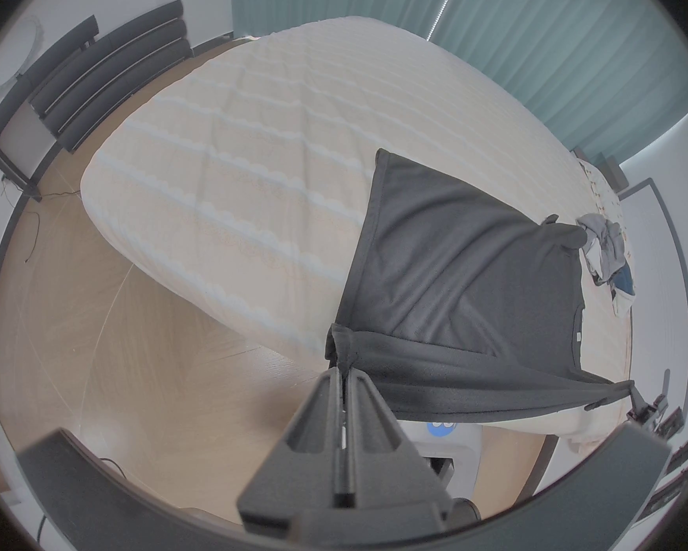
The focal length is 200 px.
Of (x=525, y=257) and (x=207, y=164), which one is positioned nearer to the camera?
(x=207, y=164)

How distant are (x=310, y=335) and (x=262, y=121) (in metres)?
0.32

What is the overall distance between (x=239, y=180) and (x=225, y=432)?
0.70 meters

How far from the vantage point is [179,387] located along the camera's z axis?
1.600ft

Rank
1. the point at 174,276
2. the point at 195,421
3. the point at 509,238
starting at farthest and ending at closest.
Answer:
the point at 195,421
the point at 509,238
the point at 174,276

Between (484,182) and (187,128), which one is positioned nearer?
(187,128)

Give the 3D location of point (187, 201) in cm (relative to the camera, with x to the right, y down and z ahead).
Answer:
(-19.3, -8.9, 20.3)

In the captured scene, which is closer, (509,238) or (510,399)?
(510,399)

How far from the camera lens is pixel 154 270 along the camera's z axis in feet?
0.66

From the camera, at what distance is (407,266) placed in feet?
0.78

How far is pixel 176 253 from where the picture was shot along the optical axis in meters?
0.19

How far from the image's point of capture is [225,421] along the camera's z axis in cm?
49.7

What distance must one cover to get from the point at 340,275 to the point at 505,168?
1.605 feet

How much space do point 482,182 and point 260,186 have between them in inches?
15.40

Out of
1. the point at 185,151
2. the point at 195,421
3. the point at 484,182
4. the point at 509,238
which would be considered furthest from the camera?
the point at 195,421

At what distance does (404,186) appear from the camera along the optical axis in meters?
0.27

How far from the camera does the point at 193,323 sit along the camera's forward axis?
562mm

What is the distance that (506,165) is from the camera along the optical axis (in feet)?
1.24

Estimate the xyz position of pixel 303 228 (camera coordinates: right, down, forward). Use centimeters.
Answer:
(-4.6, -5.4, 22.8)

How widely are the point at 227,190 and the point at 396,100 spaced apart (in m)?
0.39

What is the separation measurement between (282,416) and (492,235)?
0.71 meters

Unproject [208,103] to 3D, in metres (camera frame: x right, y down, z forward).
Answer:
(-0.235, -0.297, 0.243)

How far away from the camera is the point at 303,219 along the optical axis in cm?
23.1
